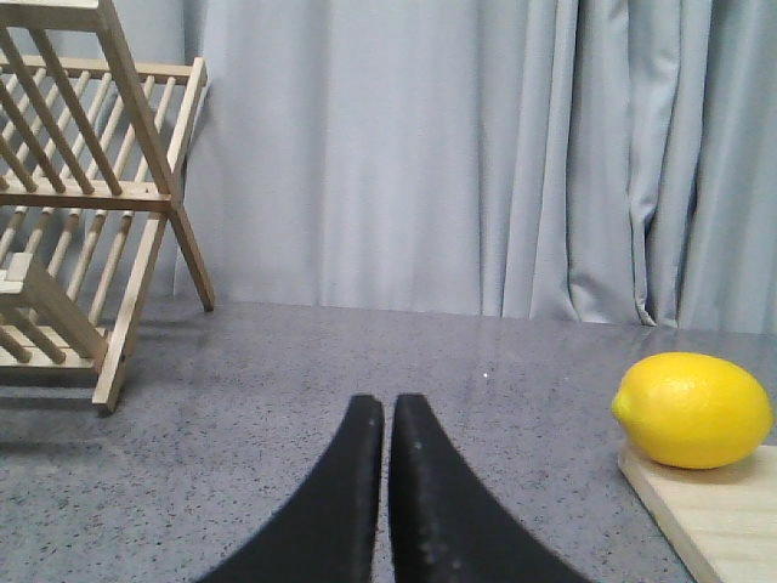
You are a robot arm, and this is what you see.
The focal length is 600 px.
Q1. Quick one: fingertip distance to the lemon?
A1. ~26.4 cm

